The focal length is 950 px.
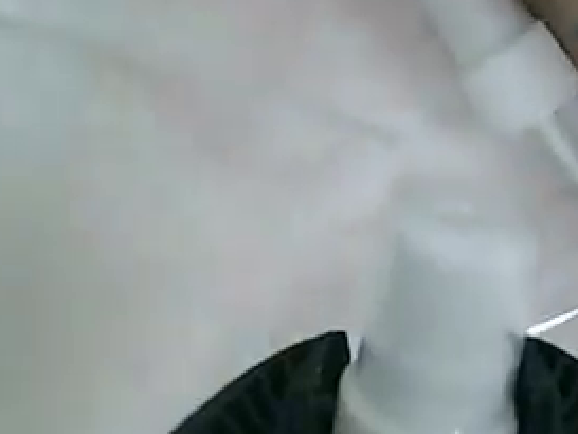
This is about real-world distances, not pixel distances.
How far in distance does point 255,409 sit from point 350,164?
112 mm

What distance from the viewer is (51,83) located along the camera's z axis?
0.761 feet

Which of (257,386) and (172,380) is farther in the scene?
(172,380)

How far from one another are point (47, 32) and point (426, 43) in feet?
0.282

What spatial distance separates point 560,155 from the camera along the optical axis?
0.721 feet

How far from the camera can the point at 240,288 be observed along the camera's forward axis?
0.225 m

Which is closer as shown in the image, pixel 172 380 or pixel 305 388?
pixel 305 388

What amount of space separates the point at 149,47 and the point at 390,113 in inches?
2.24

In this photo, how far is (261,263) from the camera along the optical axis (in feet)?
0.738

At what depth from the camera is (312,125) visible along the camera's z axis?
22.6 cm

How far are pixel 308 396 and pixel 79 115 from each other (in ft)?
0.416

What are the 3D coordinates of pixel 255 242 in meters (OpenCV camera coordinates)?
(-0.008, 0.006, 0.225)

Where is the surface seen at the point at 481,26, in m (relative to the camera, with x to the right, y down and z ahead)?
(0.042, -0.042, 0.206)

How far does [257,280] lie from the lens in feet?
0.737

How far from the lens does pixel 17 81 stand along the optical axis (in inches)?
9.16

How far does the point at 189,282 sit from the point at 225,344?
1.6cm

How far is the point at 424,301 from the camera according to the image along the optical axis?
12.1 cm

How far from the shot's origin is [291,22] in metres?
0.228

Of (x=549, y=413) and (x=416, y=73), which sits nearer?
(x=549, y=413)

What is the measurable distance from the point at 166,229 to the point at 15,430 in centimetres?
5.6

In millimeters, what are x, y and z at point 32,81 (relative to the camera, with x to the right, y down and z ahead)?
(-57, -30, 232)
